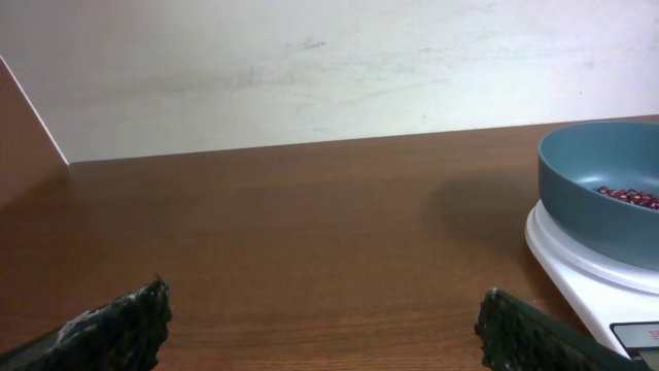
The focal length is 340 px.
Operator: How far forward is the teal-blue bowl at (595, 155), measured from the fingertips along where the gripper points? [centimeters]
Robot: 24.8 centimeters
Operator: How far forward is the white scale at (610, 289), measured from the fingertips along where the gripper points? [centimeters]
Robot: 12.6 centimeters
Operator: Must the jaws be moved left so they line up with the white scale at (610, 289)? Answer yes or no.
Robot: No
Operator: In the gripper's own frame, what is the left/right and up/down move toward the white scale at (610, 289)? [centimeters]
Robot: Right 21.9 centimeters; down 11.3 centimeters
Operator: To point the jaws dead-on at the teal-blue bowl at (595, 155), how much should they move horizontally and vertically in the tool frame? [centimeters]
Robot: Right 27.1 centimeters; down 4.8 centimeters
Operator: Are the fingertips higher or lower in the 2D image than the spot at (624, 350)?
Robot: Higher
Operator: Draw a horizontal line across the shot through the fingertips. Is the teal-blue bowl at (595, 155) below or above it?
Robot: Above
